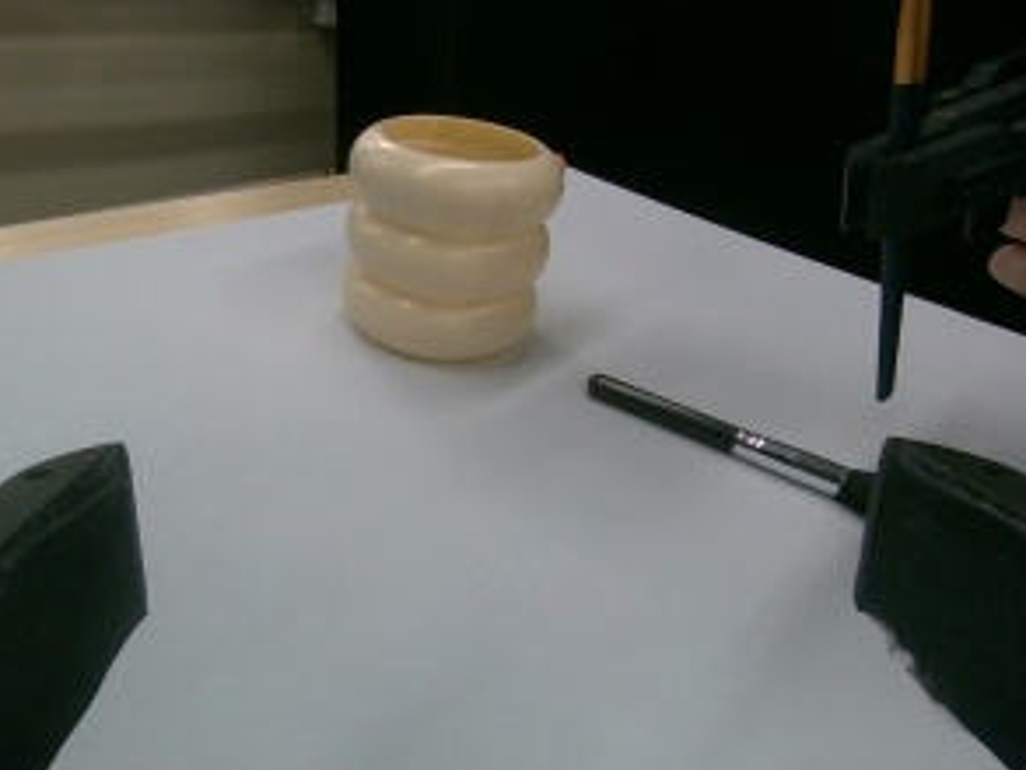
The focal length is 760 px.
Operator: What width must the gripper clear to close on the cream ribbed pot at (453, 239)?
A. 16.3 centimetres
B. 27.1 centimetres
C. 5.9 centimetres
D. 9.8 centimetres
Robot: D
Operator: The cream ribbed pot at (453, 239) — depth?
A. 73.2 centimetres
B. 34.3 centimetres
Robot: B
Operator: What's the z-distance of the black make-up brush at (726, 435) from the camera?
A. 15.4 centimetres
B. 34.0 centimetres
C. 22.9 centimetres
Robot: B
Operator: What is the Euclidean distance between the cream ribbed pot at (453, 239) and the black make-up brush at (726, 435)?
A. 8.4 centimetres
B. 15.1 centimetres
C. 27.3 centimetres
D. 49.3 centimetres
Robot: B
